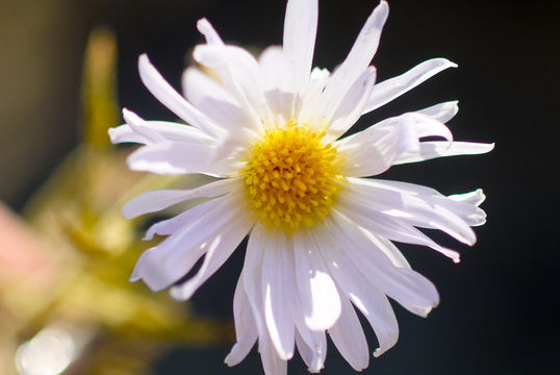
Is the disc floret at (291, 177) more than 20 mm in width? Reply YES or NO.
NO.
Could you tell me how long the elongated white petal at (431, 198) is in the real world? Roughly is fine.
13 mm.
Please report the distance between the lens and the disc floret at (291, 177). Roughly is fine.
92 mm.
Report the longest visible dimension of the white petal at (411, 209). Roughly is fine.
13 mm.
Estimate depth: the white petal at (411, 209). Roughly is fine.
85 mm.
Find the real distance, not the image one, between the white petal at (411, 209) and the elongated white petal at (431, 198). Roughly is fine.
2 mm.
The white petal at (411, 209): how wide? Roughly is fine.
3 mm.
